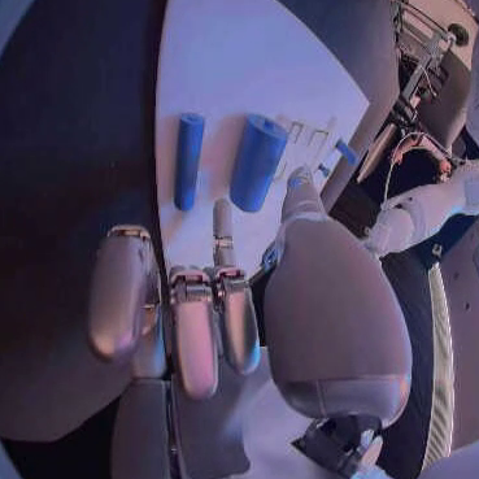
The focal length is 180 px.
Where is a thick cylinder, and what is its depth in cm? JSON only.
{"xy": [258, 162], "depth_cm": 12.3}
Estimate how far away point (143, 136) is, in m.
0.07
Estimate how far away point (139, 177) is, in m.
0.09
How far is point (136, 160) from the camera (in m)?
0.08
